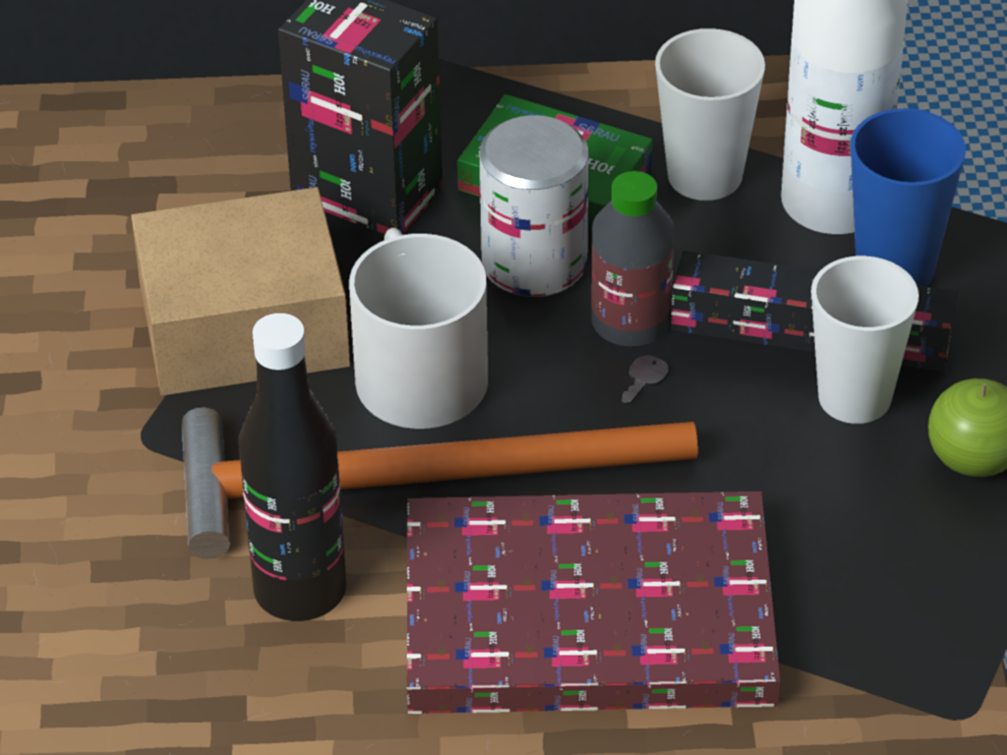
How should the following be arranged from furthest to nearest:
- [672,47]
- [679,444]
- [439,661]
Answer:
[672,47] → [679,444] → [439,661]

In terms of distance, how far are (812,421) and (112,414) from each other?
0.47 meters

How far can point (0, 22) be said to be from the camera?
2622 mm

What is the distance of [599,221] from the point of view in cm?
219.9

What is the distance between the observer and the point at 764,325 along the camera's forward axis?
2.23 meters

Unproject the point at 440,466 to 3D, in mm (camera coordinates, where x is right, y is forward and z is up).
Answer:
(-42, 2145, -58)

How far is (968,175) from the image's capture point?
3259 millimetres

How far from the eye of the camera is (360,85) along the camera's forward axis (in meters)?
2.23

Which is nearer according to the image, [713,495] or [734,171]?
[713,495]

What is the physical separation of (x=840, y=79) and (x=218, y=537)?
525mm

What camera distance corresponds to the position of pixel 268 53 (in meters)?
2.66

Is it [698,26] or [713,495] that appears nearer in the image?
[713,495]

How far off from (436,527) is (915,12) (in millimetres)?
1495

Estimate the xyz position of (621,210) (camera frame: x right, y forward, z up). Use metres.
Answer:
(0.079, 2.177, 0.111)

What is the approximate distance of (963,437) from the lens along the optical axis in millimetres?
2122

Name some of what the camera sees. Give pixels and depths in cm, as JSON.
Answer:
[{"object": "cup", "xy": [708, 109], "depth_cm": 227.4}, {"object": "box", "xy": [236, 285], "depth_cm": 219.3}]

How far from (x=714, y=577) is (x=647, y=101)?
0.49 m

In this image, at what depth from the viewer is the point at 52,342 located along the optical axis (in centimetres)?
225.7
